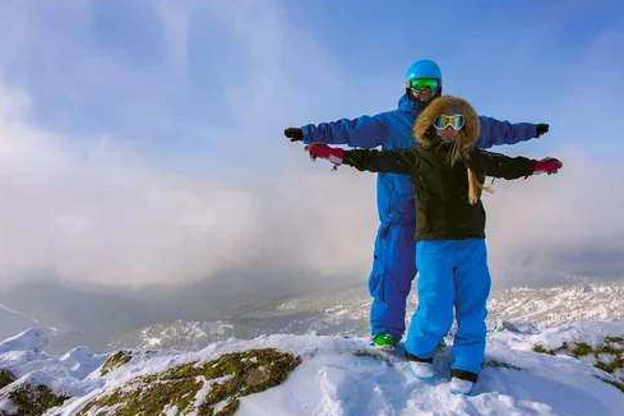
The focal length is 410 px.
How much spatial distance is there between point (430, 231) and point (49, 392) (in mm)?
8788

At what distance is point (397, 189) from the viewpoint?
20.9 ft

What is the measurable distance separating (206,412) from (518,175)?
4.93 meters

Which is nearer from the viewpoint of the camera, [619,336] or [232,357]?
[232,357]

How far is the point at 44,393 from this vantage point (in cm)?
843

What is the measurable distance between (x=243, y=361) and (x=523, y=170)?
178 inches

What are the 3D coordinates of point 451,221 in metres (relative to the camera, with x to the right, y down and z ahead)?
(1.70, 0.17, 5.07)

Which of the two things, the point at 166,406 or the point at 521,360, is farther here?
the point at 521,360

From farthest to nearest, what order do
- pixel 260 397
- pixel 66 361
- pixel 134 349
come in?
pixel 66 361
pixel 134 349
pixel 260 397

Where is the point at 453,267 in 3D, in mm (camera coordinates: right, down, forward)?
(1756, 741, 5135)

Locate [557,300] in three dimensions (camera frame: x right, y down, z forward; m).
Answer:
(44.18, 16.77, 75.33)

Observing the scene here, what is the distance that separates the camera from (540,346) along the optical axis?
29.4ft

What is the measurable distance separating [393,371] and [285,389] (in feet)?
4.52

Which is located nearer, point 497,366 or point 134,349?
point 497,366

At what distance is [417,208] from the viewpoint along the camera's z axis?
533 cm

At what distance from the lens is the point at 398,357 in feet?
17.6

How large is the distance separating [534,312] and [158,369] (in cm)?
7873

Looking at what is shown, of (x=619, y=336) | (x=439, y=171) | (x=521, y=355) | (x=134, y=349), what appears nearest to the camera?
(x=439, y=171)

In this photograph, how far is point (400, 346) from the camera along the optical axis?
5820 mm

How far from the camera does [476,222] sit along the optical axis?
5.13 m

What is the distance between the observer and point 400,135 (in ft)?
20.5

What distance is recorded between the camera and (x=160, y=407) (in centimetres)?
467

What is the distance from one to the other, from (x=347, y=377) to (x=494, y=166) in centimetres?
324
